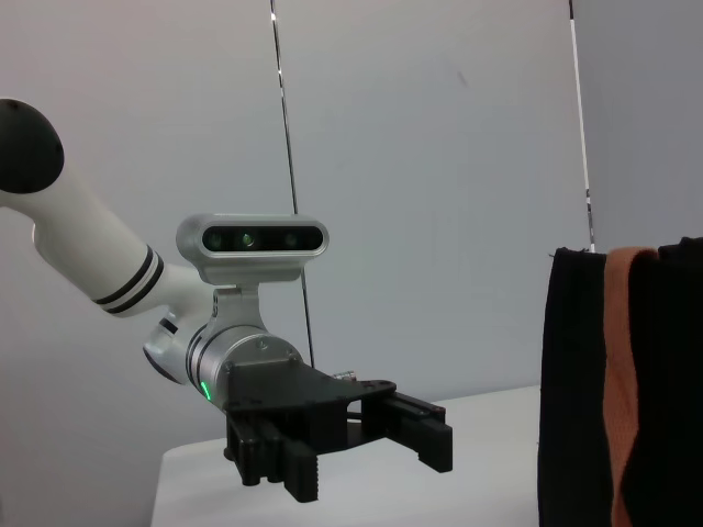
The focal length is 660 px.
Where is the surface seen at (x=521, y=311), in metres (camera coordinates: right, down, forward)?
(0.219, 0.062, 0.900)

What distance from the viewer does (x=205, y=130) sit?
0.823m

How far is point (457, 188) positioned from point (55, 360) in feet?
1.809

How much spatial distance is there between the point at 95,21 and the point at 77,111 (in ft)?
0.356

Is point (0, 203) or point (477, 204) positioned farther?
point (477, 204)

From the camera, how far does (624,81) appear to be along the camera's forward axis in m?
0.821

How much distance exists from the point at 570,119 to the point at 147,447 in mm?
697

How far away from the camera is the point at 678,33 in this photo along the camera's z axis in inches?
29.13

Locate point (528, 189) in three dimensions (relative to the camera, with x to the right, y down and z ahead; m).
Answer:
(0.227, -0.101, 0.889)

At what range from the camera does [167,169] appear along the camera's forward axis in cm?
81.9

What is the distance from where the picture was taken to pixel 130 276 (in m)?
0.526

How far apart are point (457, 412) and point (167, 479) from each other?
0.362 m

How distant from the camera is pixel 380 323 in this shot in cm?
87.2

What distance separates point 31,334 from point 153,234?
19.2 cm

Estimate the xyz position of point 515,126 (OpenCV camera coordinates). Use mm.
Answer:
(207, -183, 882)

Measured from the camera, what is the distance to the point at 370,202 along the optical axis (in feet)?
2.816

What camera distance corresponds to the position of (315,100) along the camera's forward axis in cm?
84.0

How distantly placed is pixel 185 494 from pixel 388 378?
292mm

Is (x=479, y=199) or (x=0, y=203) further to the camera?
(x=479, y=199)

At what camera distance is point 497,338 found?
898 millimetres

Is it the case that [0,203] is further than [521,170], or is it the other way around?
[521,170]
